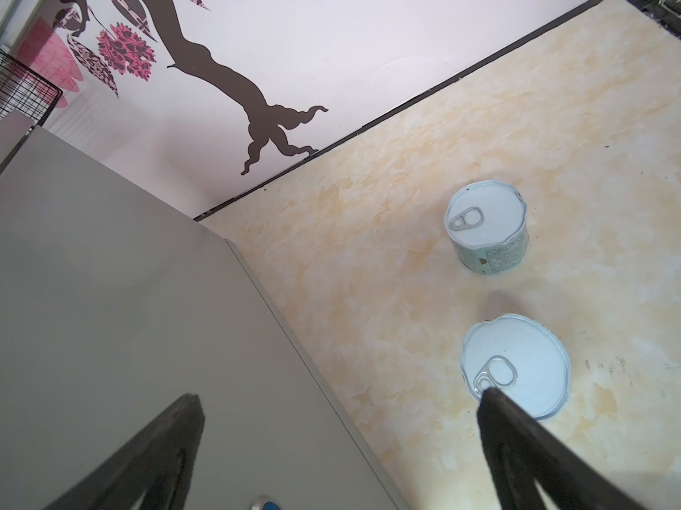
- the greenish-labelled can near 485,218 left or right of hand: right
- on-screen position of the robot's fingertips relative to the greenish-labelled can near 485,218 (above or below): below
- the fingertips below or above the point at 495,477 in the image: above
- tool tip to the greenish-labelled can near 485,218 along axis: 19.8 cm
